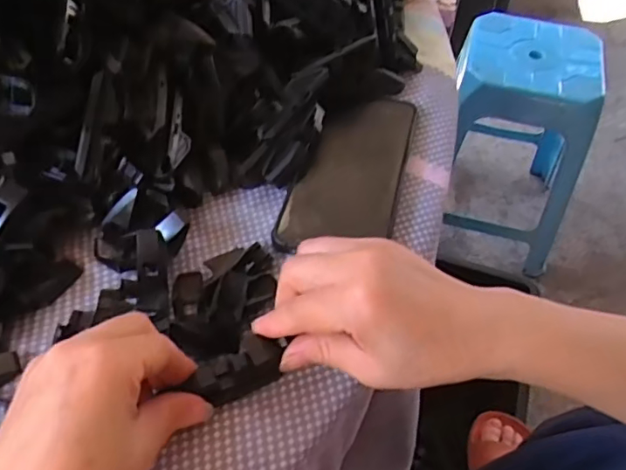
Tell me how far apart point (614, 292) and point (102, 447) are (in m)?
1.11

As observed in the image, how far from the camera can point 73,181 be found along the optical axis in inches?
13.83

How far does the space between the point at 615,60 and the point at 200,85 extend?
4.164 feet

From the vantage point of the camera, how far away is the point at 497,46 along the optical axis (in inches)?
36.30

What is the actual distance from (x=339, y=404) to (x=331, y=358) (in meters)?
0.04

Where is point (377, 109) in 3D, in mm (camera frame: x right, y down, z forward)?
(49, -96, 423)

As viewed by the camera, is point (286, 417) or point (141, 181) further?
point (141, 181)

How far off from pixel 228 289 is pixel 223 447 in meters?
0.09

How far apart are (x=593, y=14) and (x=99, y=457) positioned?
1.47 metres

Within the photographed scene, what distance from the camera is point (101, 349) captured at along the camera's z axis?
23.7cm

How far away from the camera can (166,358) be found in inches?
10.36

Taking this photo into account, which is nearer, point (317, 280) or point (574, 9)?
point (317, 280)

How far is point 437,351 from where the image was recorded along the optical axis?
10.26 inches

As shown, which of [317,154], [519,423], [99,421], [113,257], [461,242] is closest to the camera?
[99,421]

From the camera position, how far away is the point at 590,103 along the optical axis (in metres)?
0.83

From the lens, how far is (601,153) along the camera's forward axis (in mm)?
1193

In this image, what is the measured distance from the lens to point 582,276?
1.11 metres

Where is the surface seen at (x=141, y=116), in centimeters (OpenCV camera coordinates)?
(-10.9, -7.5, 35.1)

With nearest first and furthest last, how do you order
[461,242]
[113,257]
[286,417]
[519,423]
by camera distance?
[286,417], [113,257], [519,423], [461,242]

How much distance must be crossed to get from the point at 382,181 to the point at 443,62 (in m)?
0.15

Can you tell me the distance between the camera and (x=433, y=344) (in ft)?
0.85

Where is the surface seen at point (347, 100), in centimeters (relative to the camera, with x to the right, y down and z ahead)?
(2.6, -10.1, 41.8)

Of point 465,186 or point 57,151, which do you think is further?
point 465,186
